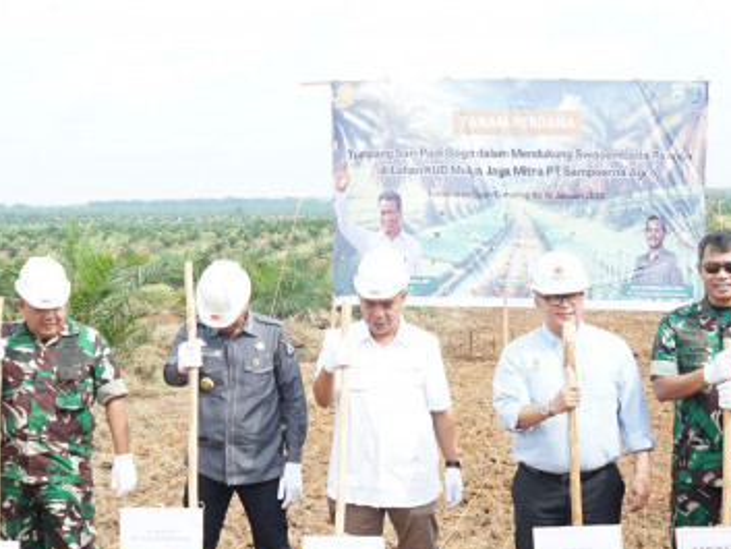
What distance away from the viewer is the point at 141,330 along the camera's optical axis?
13896 mm

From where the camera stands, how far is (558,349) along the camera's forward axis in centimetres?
558

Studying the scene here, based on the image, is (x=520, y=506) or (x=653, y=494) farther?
(x=653, y=494)

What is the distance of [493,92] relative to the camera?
30.0 feet

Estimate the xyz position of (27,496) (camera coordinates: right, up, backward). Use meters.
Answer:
(-1.51, -0.99, -5.61)

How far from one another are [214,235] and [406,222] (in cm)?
4880

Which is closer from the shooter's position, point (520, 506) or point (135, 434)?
point (520, 506)

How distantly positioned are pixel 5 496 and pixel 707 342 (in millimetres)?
3122

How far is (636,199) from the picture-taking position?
9.19 m

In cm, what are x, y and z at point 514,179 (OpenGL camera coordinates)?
(107, 68, -922)

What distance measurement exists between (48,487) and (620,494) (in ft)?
8.17

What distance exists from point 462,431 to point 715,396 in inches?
234

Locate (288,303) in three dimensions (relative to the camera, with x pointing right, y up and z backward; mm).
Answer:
(-1104, -417, -18265)

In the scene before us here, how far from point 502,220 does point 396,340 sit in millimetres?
3768

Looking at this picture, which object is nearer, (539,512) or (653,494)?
(539,512)

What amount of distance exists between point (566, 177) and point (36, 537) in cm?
494

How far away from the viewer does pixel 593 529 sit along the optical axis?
17.5ft

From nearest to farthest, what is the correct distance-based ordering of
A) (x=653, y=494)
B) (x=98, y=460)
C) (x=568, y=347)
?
(x=568, y=347) → (x=653, y=494) → (x=98, y=460)

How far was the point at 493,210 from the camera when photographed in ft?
30.3

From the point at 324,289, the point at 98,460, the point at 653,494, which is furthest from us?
the point at 324,289

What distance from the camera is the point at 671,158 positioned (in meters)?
9.15

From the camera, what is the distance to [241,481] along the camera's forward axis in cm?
567

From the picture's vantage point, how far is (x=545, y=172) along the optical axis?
9.21 metres
